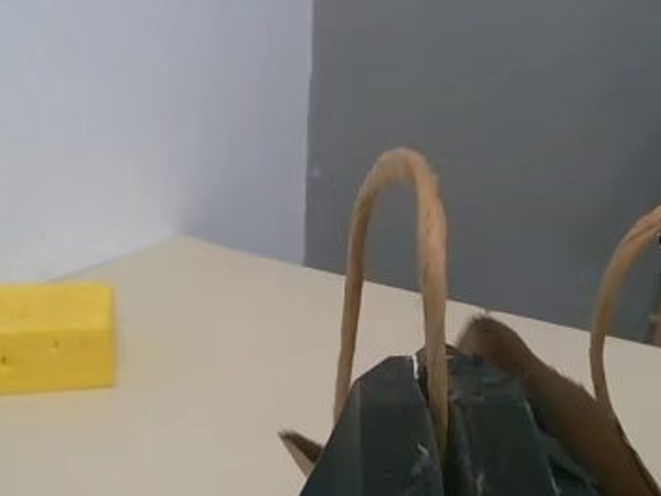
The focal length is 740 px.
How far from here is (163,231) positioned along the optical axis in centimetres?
86.2

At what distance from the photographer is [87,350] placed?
0.534 metres

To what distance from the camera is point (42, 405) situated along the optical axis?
0.519 meters

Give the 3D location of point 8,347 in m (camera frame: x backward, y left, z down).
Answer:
(-0.521, 0.224, 0.070)

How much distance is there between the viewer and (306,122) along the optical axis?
1046 mm

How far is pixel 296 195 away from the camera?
106.5cm

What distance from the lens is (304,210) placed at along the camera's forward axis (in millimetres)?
1087

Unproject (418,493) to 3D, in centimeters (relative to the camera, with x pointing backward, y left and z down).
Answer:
(-6.2, -0.8, 2.1)

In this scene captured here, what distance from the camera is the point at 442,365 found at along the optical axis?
0.253 feet

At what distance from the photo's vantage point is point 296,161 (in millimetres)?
1048

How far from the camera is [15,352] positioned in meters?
0.523

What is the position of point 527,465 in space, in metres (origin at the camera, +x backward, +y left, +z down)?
(-0.065, -0.018, 0.020)
